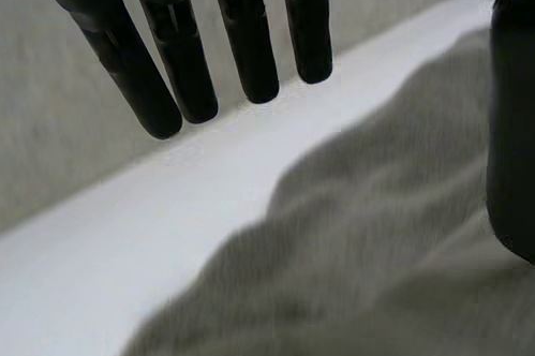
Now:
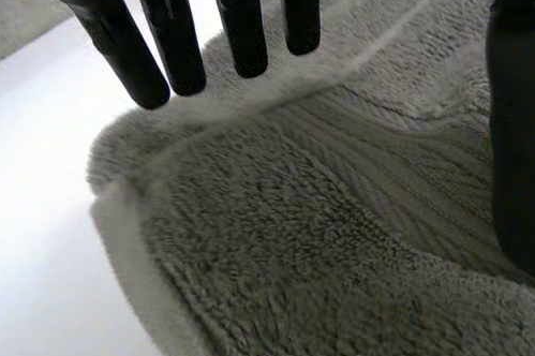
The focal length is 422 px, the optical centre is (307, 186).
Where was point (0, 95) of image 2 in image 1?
[53, 242]
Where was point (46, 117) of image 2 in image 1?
[89, 274]
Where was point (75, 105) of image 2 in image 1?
[115, 267]
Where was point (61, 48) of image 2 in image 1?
[112, 201]
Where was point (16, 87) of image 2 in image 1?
[68, 235]
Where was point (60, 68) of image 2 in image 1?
[108, 222]
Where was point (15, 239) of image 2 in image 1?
out of view
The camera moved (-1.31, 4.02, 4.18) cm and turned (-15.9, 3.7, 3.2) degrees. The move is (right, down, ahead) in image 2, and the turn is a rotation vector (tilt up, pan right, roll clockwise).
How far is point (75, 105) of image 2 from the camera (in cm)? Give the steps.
In image 1: (115, 267)
Lens distortion: small
Without the rotation = (115, 267) rotated by (15.9, -3.7, -3.2) degrees = (86, 161)
Parallax in y = 161 − 105 = 56 px
Pixels from centre = 161 − 186 = -25 px
Depth = (focal length × move down − pixels from centre × move ahead) / parallax = (422 × 4.02 − (-25) × 4.18) / 56 = (1696.44 − (-104.5)) / 56 = 1800.94 / 56 = 32.2 cm
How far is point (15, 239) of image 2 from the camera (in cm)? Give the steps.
In image 1: out of view, so can't triangulate
Depth ≈ 22.0 cm
